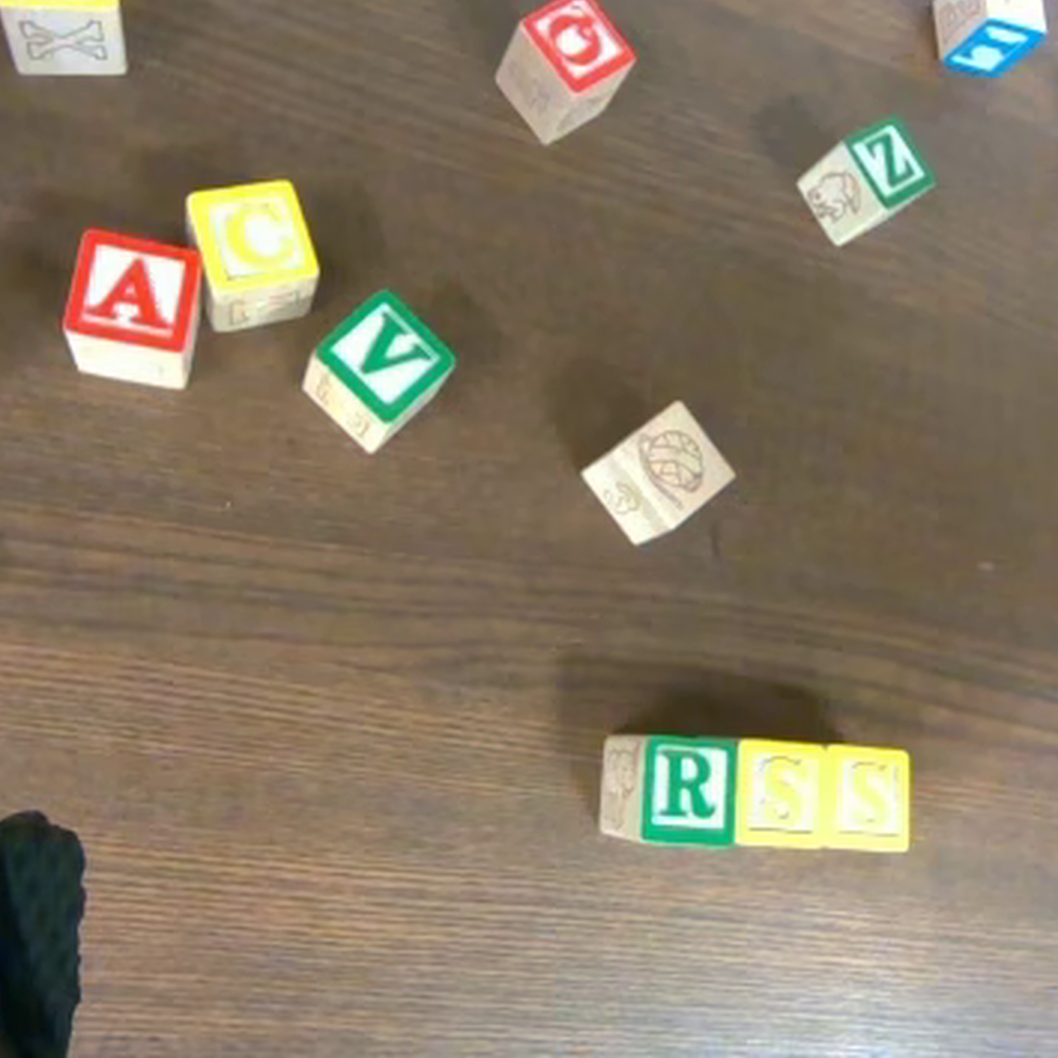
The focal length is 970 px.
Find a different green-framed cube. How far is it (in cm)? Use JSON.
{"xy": [381, 360], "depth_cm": 27.4}
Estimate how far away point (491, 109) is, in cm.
33.8
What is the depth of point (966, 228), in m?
0.402
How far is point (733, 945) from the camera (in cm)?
30.7
